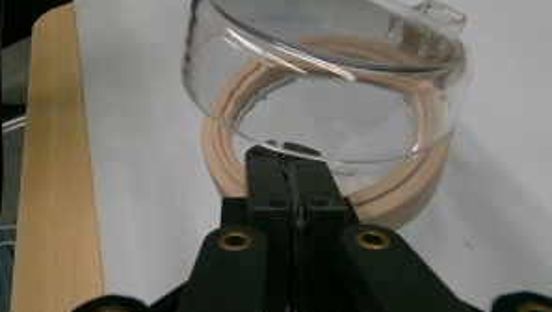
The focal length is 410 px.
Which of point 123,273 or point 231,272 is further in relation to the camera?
point 123,273

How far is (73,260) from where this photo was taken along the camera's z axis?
236 mm

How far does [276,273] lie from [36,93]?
13.14 inches

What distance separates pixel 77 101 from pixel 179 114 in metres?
0.098

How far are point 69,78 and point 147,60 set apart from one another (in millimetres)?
75

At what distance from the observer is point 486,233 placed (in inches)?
7.82

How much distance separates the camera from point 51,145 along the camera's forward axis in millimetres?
293

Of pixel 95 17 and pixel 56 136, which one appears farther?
pixel 95 17

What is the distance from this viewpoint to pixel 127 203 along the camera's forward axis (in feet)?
0.768

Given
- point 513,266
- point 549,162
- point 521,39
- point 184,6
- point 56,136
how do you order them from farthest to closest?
point 184,6
point 56,136
point 521,39
point 549,162
point 513,266

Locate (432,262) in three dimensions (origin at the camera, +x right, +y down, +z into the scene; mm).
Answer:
(72, 50, 194)

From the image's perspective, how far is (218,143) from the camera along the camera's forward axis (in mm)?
119

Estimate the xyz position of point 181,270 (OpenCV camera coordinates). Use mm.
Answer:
(-49, 59, 208)

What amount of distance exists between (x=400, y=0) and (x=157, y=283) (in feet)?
0.850

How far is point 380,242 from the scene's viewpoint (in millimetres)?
71

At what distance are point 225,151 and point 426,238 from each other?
125 mm

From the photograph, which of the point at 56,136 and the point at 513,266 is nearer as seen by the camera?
the point at 513,266

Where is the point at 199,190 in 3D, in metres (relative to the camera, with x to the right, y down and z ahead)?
(-0.045, 0.020, 0.234)

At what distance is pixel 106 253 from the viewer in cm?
21.6

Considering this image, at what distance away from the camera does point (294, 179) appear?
3.48 inches

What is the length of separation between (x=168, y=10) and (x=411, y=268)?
33.4 cm

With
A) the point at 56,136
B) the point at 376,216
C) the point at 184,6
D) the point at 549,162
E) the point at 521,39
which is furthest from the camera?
the point at 184,6

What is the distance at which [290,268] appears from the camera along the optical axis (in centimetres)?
7.9
